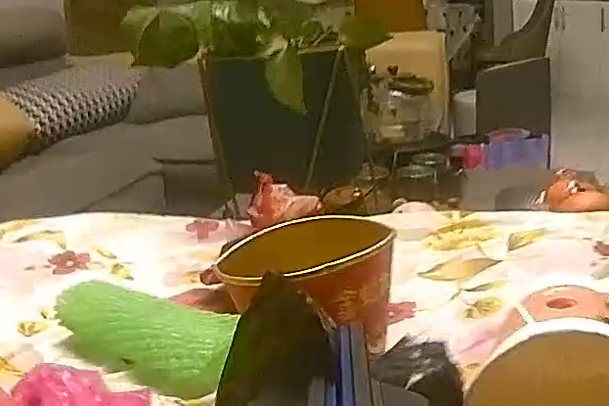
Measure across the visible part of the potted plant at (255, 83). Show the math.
Actual span: about 25.2 cm
Edges: (132, 51), (361, 111)
Span in the image = sqrt((361 - 132)^2 + (111 - 51)^2) = 237 px
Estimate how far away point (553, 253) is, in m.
0.399
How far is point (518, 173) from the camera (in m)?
1.102
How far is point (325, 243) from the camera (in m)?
0.291
